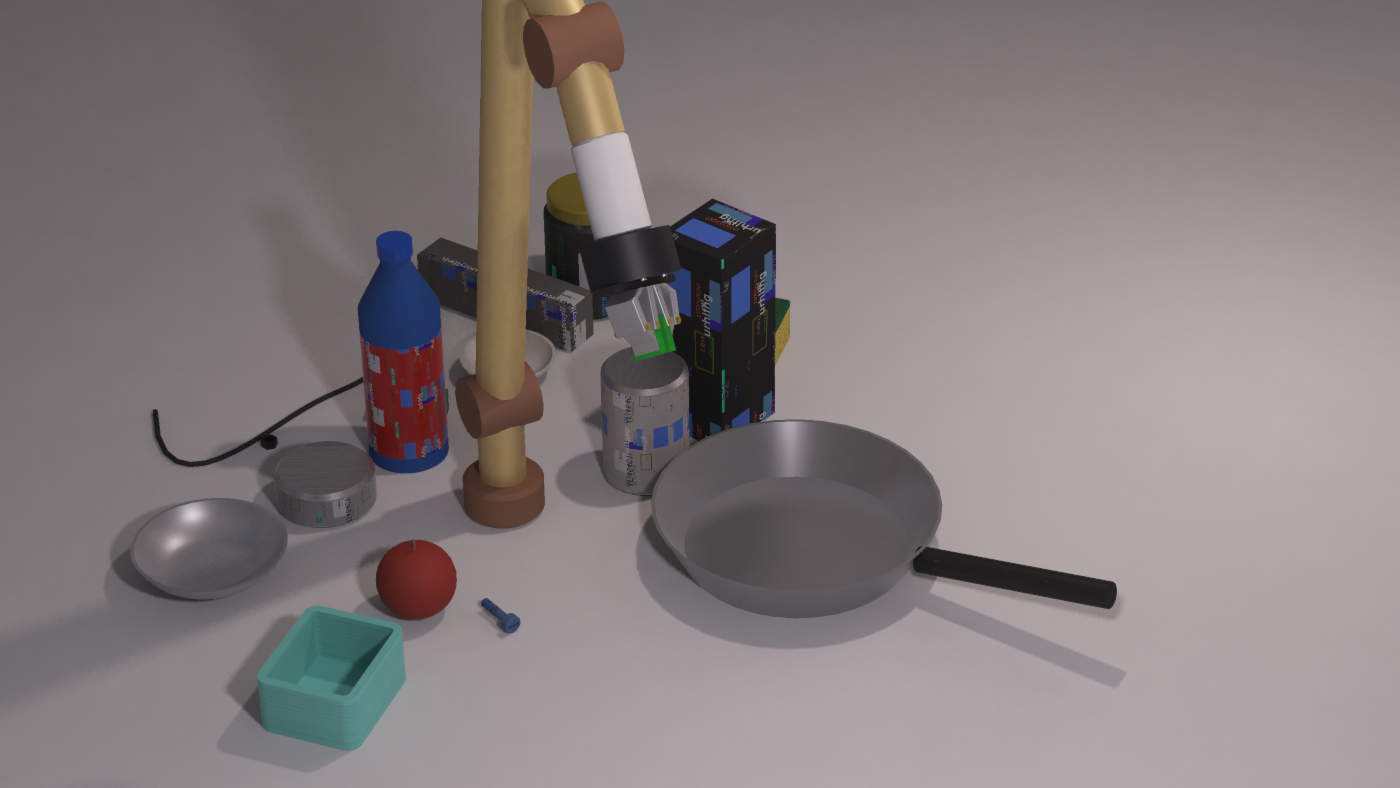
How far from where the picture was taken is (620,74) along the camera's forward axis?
131.90 inches

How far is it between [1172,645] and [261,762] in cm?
72.5

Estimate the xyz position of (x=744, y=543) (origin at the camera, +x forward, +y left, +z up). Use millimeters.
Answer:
(2679, -37, -124)

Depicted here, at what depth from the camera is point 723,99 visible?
3.31 m

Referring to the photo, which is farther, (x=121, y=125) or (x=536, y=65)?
(x=121, y=125)

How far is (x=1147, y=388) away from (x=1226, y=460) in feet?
0.41

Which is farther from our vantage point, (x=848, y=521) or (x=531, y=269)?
(x=531, y=269)

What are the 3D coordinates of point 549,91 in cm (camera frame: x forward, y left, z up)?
(332.2, 15.5, 31.2)

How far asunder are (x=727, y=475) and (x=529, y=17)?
1.680 ft

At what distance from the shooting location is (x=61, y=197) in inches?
124.18

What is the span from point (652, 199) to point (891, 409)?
42.0 cm

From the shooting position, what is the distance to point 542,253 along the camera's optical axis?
306.3cm

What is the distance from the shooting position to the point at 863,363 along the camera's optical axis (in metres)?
2.90

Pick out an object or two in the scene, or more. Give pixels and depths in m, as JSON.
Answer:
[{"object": "box", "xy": [726, 316], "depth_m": 2.720}]

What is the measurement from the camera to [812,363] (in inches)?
114.41

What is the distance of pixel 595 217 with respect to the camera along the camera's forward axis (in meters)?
2.32

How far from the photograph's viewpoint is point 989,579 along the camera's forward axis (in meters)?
2.57
